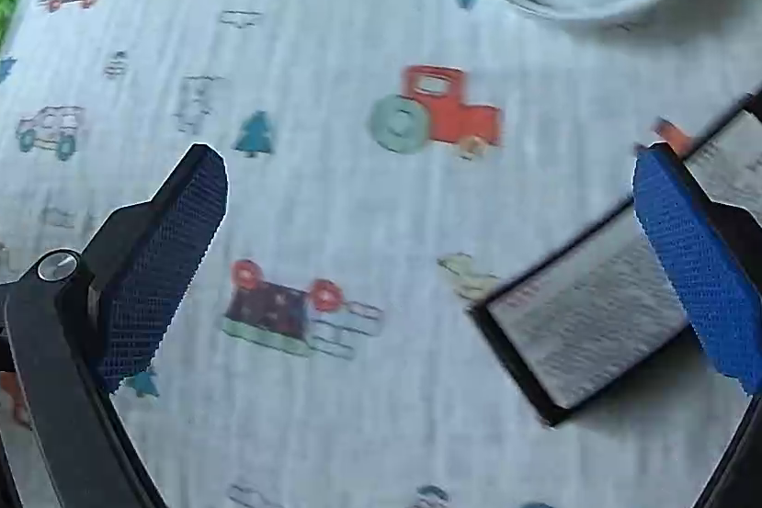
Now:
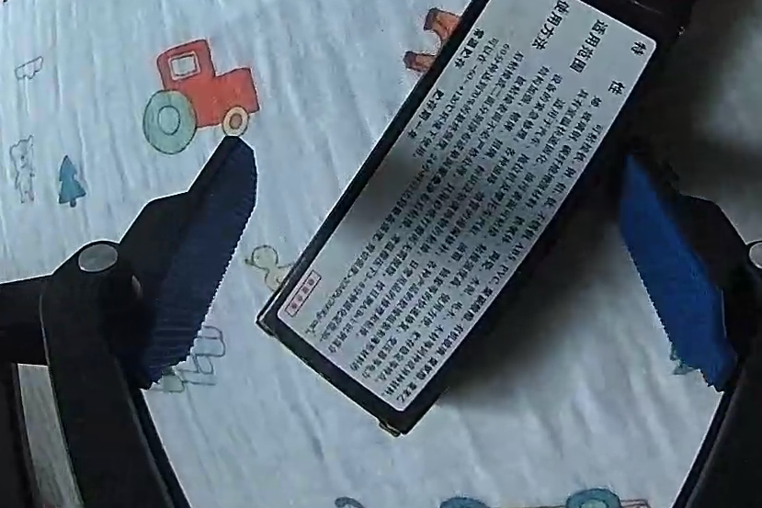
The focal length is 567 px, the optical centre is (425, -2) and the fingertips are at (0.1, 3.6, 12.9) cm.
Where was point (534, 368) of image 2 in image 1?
[650, 405]
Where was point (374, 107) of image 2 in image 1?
[601, 175]
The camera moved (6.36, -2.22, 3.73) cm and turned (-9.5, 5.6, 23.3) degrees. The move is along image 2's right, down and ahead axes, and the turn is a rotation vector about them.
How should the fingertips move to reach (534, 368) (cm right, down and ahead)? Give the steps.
Match in image 1: (650, 405)
Lens distortion: too large to triangulate
Estimated depth ~ 10.8 cm
Right of the camera ~ 2.5 cm
Down from the camera ~ 8.5 cm
Offset = (right, down, depth) - fingertips = (2.5, 8.5, 10.8) - (0.1, 3.6, 12.9) = (2.4, 4.9, -2.1) cm
Between the fingers? no
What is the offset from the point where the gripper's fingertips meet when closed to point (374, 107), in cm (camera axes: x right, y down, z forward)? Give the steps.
Match in image 1: (601, 175)
Lens distortion: too large to triangulate
Estimated depth ~ 14.0 cm
Right of the camera = (x - centre x) * depth / focal length = (374 - 425) * 14.0 / 567 = -1.3 cm
Down from the camera = (y - centre y) * depth / focal length = (107 - (-2)) * 14.0 / 567 = 2.7 cm
Offset = (right, down, depth) - fingertips = (-1.3, 2.7, 14.0) - (0.1, 3.6, 12.9) = (-1.4, -0.9, 1.1) cm
Between the fingers? maybe
